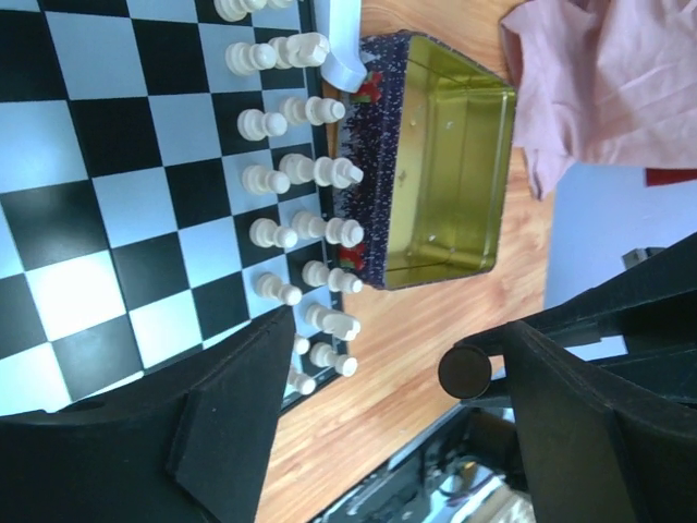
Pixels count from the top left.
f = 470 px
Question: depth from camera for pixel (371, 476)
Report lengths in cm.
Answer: 43.9

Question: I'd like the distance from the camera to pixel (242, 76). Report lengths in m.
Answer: 0.253

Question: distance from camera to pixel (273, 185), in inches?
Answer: 9.9

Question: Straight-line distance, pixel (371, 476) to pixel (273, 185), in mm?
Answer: 313

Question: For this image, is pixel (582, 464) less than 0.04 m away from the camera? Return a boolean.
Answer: false

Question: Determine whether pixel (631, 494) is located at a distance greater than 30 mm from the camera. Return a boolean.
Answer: true

